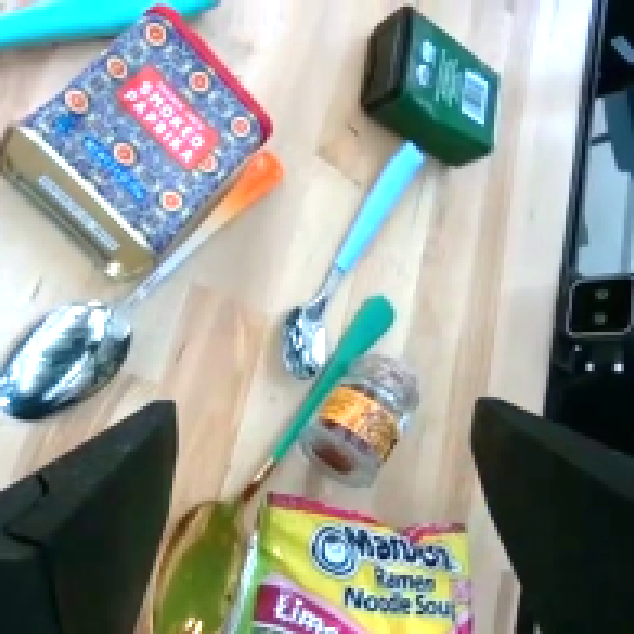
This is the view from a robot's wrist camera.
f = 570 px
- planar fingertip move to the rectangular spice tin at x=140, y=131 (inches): left: 2.3; up: 2.0
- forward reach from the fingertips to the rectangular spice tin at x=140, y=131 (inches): 4.6
